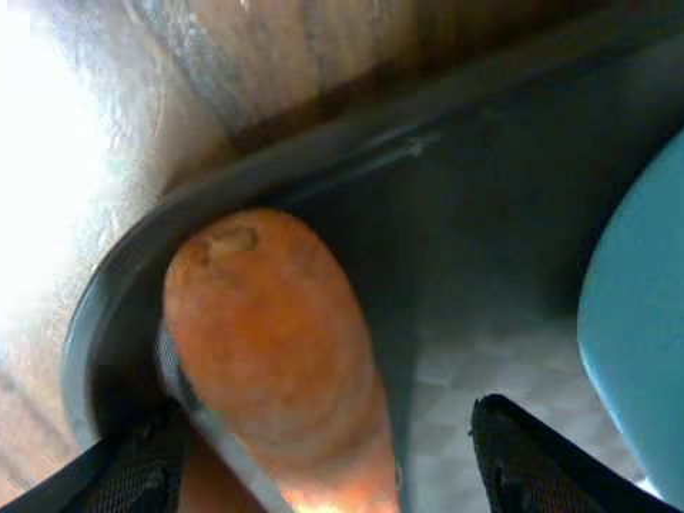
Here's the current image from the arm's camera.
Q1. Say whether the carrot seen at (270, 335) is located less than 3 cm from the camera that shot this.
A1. no

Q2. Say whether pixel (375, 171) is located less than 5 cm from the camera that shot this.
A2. no

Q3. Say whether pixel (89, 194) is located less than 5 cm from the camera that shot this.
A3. no

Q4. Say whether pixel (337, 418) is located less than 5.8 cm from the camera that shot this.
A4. no

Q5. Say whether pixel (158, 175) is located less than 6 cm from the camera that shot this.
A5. no

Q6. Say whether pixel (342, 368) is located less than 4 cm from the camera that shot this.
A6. no

